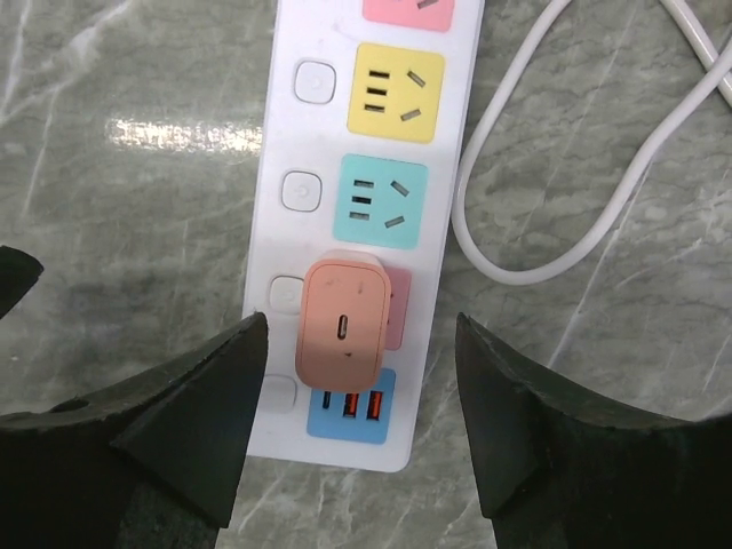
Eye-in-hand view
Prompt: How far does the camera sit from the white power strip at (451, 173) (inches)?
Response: 6.9 in

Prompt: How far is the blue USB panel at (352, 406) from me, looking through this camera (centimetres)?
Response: 18.9 cm

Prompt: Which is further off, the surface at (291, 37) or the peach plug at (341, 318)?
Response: the surface at (291, 37)

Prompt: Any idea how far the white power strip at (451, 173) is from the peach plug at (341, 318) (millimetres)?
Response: 75 mm

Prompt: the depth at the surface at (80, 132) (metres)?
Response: 0.202 m

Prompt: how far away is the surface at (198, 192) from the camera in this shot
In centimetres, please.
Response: 20.6 cm

